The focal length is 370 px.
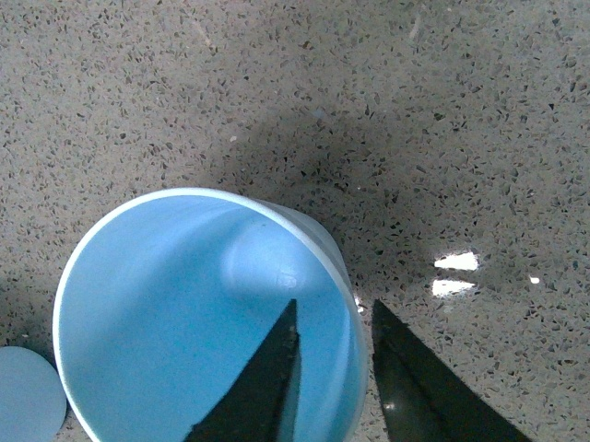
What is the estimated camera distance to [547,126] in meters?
0.13

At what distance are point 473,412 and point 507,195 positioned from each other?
0.336 feet

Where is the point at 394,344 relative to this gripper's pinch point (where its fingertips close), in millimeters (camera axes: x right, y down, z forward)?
(13, 3, -21)

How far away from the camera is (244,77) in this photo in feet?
0.50

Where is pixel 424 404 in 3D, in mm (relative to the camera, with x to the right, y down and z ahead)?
(23, 32, 65)

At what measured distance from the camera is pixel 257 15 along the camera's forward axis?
14.9cm

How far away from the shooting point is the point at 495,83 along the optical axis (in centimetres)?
13.6

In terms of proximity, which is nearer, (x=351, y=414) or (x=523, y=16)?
(x=351, y=414)

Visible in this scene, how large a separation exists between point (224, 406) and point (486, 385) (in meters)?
0.13

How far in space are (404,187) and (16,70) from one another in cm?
18.8

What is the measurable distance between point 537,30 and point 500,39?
13 millimetres

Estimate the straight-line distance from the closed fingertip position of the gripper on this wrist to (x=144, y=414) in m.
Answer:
0.06

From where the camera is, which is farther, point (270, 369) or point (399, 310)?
point (399, 310)

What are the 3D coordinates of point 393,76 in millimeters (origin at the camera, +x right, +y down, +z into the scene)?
(38, -58, 142)

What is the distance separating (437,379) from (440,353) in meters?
0.09

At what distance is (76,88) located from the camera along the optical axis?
6.62 inches

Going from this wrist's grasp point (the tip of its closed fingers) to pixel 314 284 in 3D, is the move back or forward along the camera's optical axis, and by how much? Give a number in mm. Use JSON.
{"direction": "forward", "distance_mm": 54}

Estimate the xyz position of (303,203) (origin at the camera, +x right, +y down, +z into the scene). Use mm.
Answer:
(3, -9, 155)

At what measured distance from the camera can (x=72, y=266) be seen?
0.09 metres

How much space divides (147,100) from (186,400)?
12.5 centimetres

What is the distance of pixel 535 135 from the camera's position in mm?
135

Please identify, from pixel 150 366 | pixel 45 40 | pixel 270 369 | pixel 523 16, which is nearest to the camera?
pixel 270 369

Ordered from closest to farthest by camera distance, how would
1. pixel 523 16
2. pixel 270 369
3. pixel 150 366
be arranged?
1. pixel 270 369
2. pixel 150 366
3. pixel 523 16

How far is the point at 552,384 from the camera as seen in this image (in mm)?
145

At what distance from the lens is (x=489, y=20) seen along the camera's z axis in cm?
13.4

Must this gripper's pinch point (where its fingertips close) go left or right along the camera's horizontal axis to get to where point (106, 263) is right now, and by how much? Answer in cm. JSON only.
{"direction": "left", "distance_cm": 5.8}
